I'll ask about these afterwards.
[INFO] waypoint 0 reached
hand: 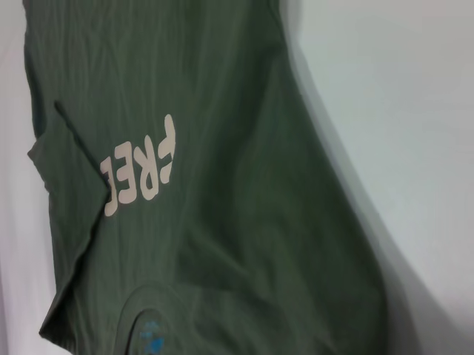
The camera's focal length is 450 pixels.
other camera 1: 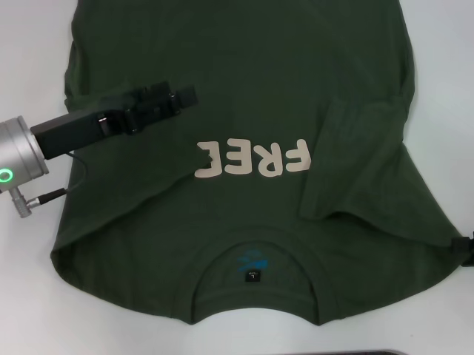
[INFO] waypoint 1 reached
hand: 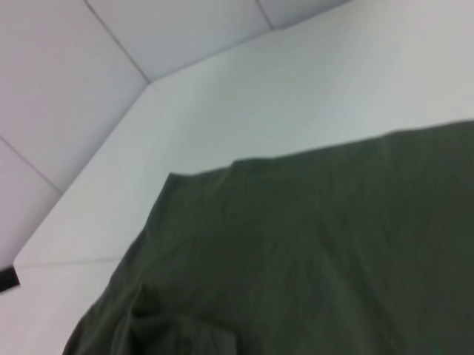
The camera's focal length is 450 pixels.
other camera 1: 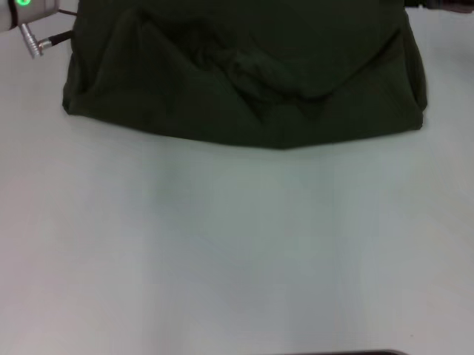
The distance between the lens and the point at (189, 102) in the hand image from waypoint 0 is 30.5 cm.
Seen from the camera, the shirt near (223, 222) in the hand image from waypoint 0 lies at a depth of 25.5 cm.
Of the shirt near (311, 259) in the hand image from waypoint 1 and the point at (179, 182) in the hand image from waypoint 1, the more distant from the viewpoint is the point at (179, 182) in the hand image from waypoint 1.
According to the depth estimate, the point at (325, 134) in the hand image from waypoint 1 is 57.8 cm from the camera.
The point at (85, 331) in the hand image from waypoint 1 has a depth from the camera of 54.0 cm.
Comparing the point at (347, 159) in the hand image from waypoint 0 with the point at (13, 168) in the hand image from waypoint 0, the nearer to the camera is the point at (347, 159) in the hand image from waypoint 0.
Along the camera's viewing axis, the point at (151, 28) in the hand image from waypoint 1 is 106.0 cm out.
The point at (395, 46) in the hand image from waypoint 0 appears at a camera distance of 19.0 cm.
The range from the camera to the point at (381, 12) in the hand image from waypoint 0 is 19.5 cm.
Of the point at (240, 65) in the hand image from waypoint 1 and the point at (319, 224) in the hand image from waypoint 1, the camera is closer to the point at (319, 224) in the hand image from waypoint 1.
